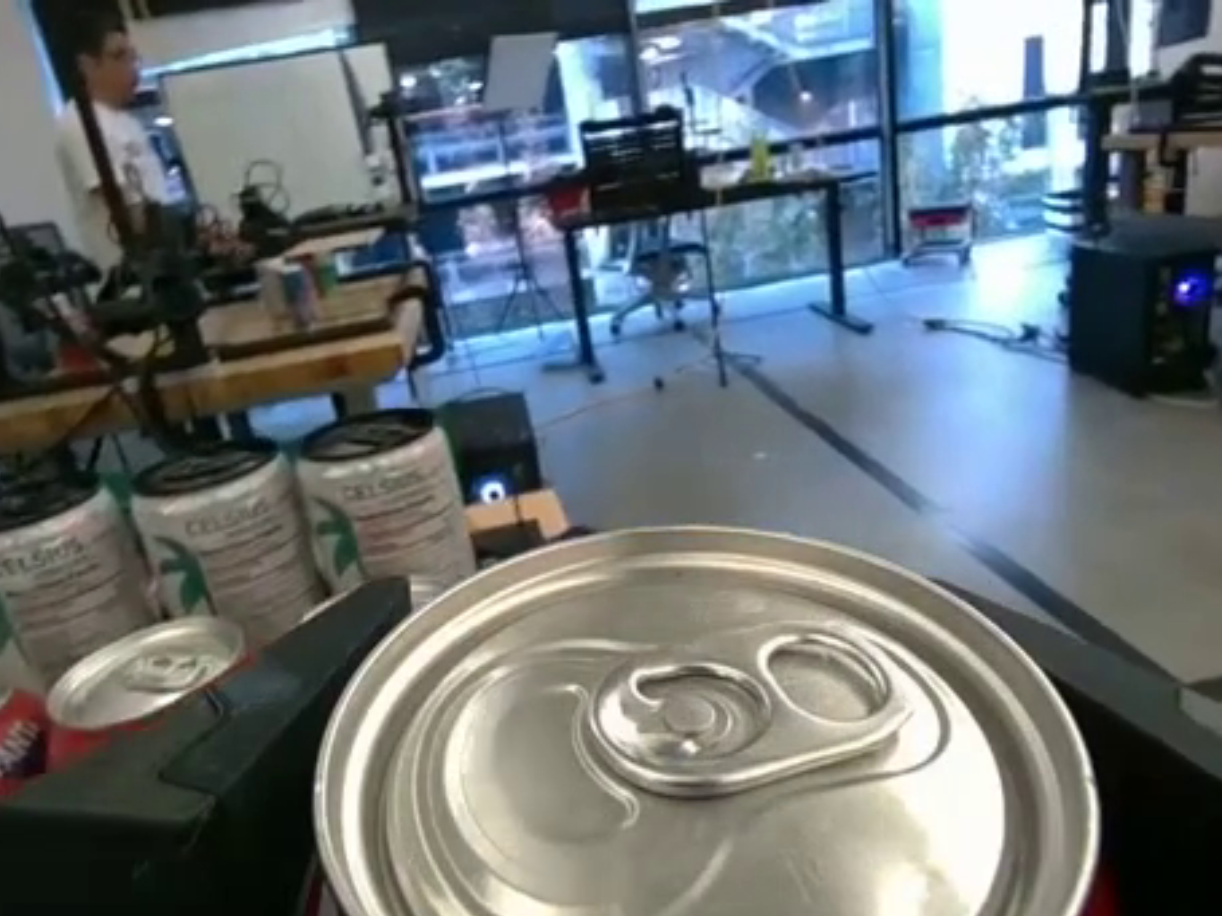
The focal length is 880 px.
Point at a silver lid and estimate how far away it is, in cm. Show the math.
Position in the image: (702, 750)
Opposite edges: (323, 748), (1083, 748)
Span in pixels = 1083 - 323 = 760 px
Real span: about 6.2 cm
Depth = focal length * real span / span in pixels = 880 * 6.2 / 760 = 7.2 cm
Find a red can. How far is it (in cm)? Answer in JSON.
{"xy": [141, 672], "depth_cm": 26.4}
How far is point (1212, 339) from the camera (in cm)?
302.1
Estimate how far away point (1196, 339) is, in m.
2.916
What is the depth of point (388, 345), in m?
1.483
